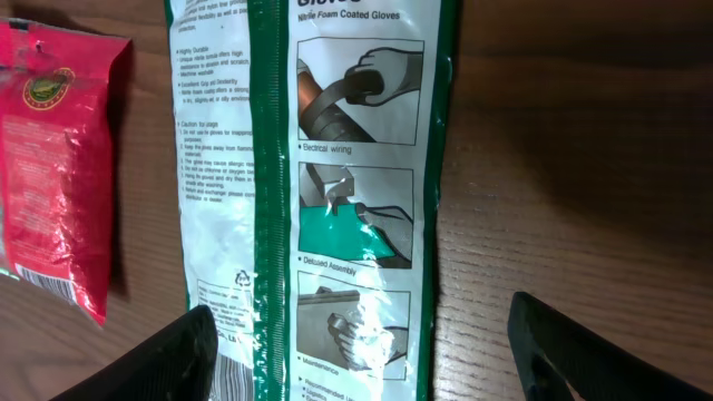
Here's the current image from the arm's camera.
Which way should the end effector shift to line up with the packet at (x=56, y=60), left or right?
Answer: Left
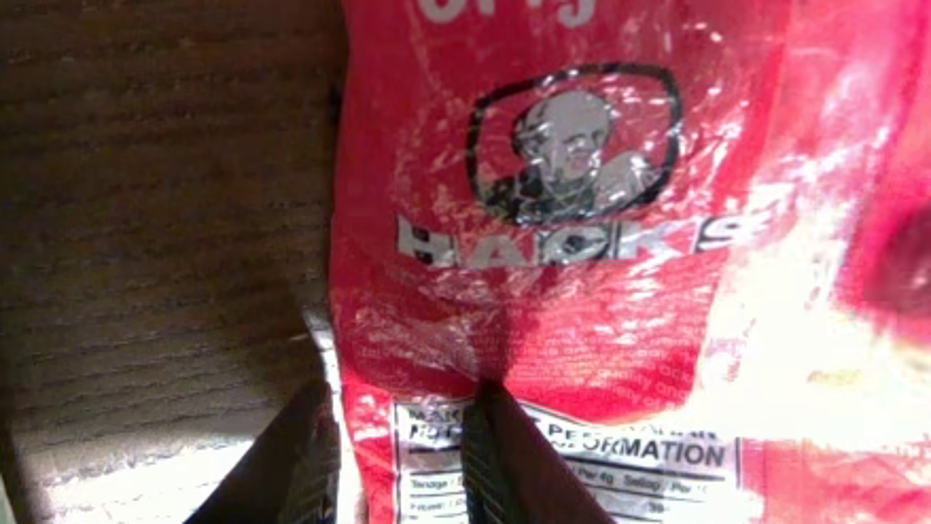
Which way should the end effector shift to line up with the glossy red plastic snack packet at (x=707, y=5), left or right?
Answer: Right
